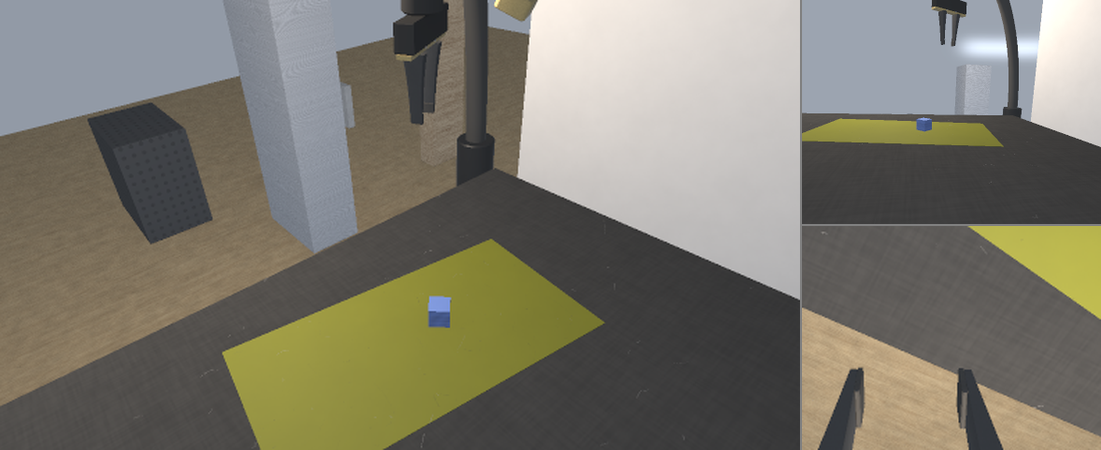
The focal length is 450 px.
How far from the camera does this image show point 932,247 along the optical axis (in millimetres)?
419

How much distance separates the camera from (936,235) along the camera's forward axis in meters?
0.413

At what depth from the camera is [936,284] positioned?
1.447 ft

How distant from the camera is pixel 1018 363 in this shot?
1.635 ft

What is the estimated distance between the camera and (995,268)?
436 mm

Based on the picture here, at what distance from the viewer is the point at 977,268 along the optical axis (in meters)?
0.435
